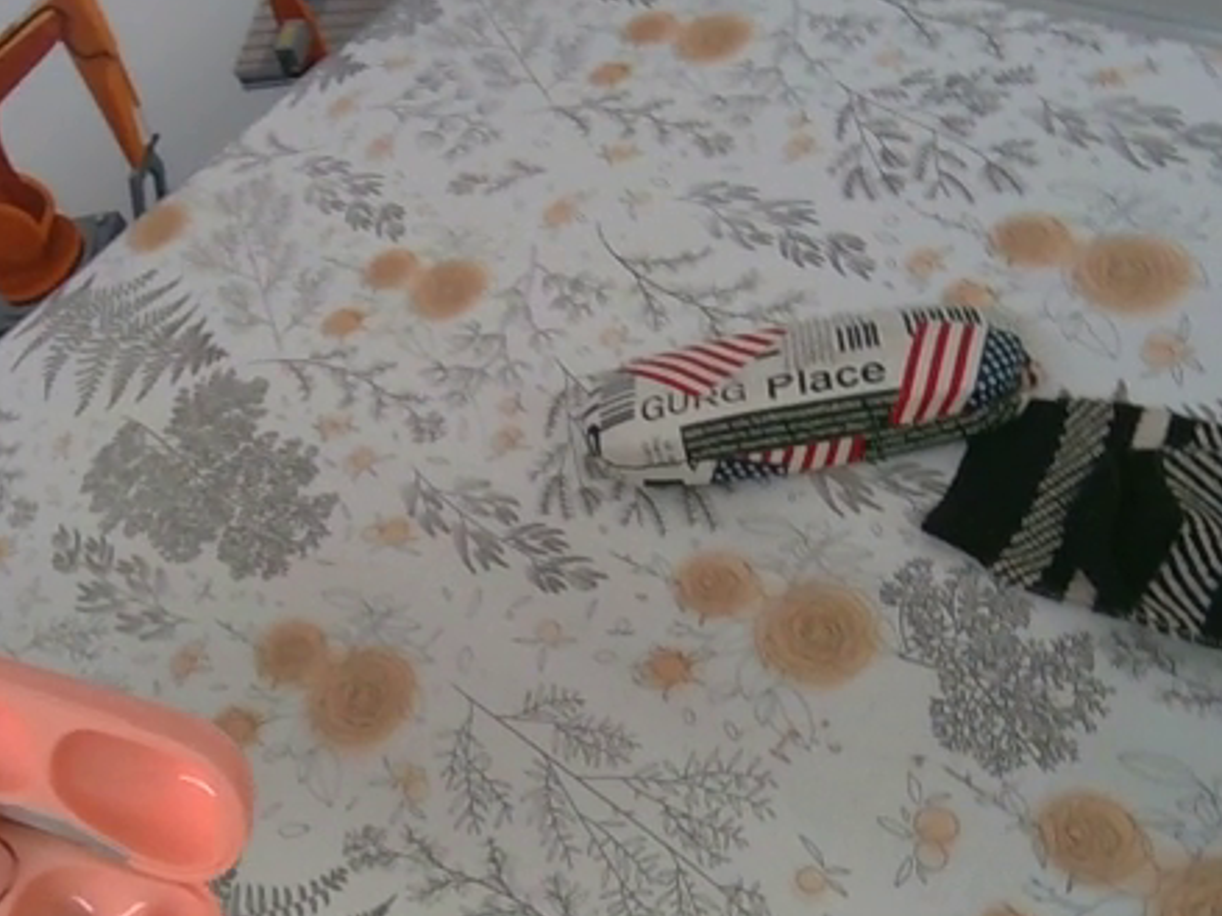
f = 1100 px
Rotate this picture by 180°. Which side is the flag-printed packet @ column 839, row 391 on relative to the lid @ column 132, row 775, right or left?
Answer:
left
In the picture, is moving to the flag-printed packet @ column 839, row 391 from the centre a move towards or away from the left edge?
Answer:
away from
If the photo were flipped upside down, which of the lid @ column 132, row 775 or the flag-printed packet @ column 839, row 391 would end up nearer the bottom edge?
Answer:
the flag-printed packet
When resizing the outline of the lid @ column 132, row 775 to match the flag-printed packet @ column 839, row 391, would a scale factor below 1 be an error?
Answer:
yes
Shooting from very close at one fixed distance, which of the lid @ column 132, row 775 or the flag-printed packet @ column 839, row 391 would need more photos stitched together to cover all of it?
Answer:
the flag-printed packet
